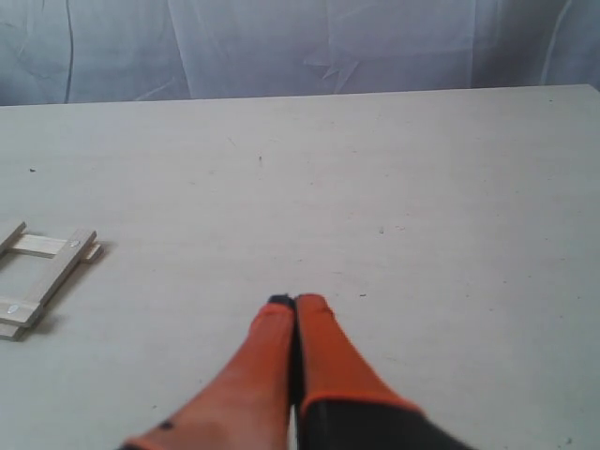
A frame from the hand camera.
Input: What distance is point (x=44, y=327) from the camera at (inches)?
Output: Point (x=44, y=327) sits about 13.5 in away.
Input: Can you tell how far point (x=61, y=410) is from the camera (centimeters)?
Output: Depth: 28.8 cm.
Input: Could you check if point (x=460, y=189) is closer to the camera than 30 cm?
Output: no
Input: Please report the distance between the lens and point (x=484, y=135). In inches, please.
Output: It's 21.3 in away.
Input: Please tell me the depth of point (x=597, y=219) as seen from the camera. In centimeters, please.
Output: Looks like 40.5 cm.
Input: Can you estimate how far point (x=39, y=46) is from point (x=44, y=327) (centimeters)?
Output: My estimate is 62.5 cm.
